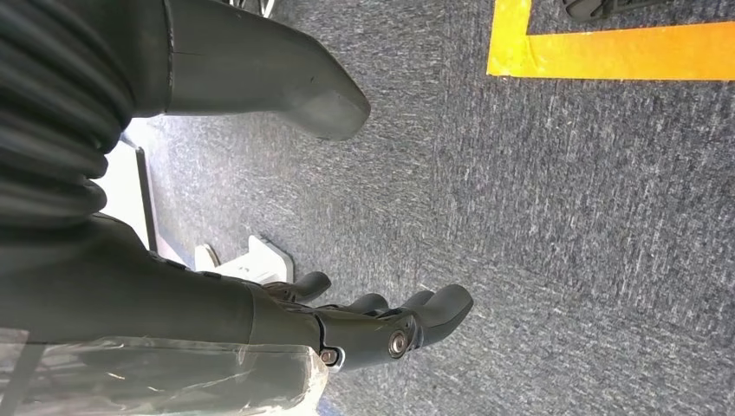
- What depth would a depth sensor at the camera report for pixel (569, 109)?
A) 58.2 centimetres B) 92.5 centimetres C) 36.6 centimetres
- A
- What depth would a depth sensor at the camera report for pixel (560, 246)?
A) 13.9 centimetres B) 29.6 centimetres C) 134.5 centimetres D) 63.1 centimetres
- D
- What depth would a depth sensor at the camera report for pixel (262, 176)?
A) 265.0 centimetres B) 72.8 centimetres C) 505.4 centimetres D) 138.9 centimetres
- D
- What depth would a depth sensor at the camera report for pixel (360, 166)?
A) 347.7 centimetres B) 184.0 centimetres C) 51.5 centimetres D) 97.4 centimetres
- D
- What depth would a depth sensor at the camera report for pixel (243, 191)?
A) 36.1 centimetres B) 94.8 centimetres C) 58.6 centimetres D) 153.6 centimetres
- D
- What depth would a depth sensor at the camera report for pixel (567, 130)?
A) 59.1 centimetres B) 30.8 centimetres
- A
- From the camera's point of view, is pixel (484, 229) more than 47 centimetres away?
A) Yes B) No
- A
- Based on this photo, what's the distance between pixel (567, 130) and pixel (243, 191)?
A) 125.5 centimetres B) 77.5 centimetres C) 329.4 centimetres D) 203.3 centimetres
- A
